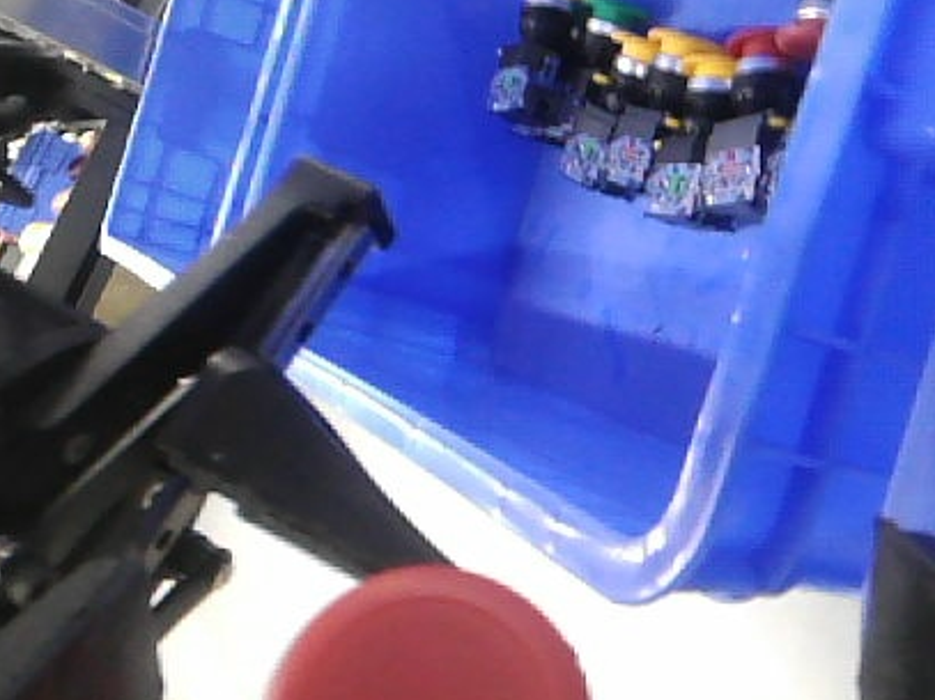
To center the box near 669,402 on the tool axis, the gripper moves 0.078m right and 0.136m down.
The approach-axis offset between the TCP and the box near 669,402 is 0.351m.
